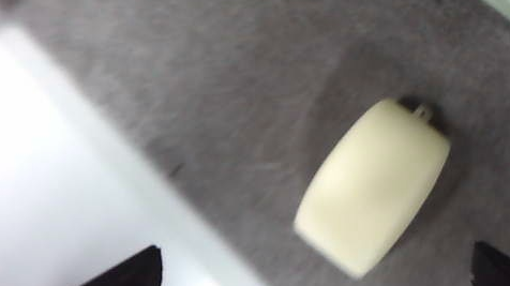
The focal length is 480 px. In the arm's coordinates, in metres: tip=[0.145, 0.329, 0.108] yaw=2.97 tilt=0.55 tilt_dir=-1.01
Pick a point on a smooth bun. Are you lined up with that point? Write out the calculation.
Smooth bun: pixel (371, 185)
Where the gripper would land: (364, 236)
Offset right in the image ≈ 0.002 m
Offset up in the image ≈ 0.017 m
Image right, in the arm's axes = (cos(yaw), sin(yaw)) = (cos(2.97), sin(2.97)) = (-0.985, 0.171)
Image up, in the arm's axes = (-sin(yaw), cos(yaw)) = (-0.171, -0.985)
Move = offset right × image right + offset up × image up = 0.002 × (-0.985, 0.171) + 0.017 × (-0.171, -0.985) = (-0.005, -0.016) m
Target = tip + move = (0.145, 0.329) + (-0.005, -0.016) = (0.140, 0.313) m
Length of the move = √((-0.005)² + (-0.016)²) = 0.017 m
Lined up (within 0.02 m)? 0.017 < 0.02, so yes
